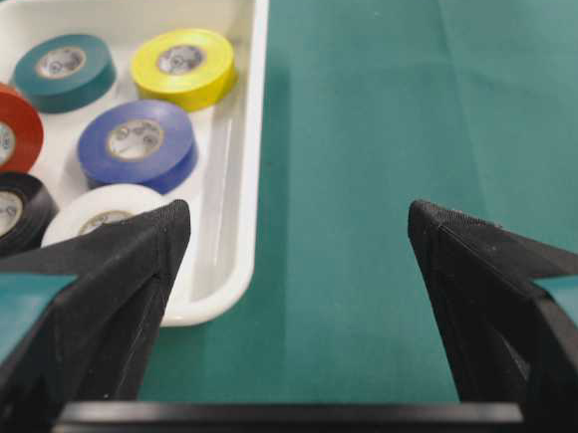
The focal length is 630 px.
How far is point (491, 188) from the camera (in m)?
0.377
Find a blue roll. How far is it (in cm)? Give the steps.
Pixel: (140, 143)
Opposite edges: (79, 138), (196, 151)
Apparent size = √((196 - 79)² + (151 - 138)²) = 118 px
True size ≈ 7.6 cm
Depth = focal length · true size / apparent size = 630 · 7.6 / 118 = 40.6 cm
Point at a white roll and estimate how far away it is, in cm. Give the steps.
Pixel: (106, 204)
Opposite edges: (47, 226), (152, 189)
Apparent size = √((152 - 47)² + (226 - 189)²) = 111 px
True size ≈ 6.2 cm
Depth = focal length · true size / apparent size = 630 · 6.2 / 111 = 35.2 cm
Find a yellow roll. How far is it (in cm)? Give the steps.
Pixel: (183, 67)
Opposite edges: (132, 69), (234, 69)
Apparent size = 234 - 132 = 102 px
True size ≈ 7.3 cm
Depth = focal length · true size / apparent size = 630 · 7.3 / 102 = 45.1 cm
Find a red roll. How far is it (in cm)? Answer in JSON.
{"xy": [11, 148], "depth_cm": 39.8}
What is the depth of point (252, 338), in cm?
32.6
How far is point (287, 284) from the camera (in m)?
0.346
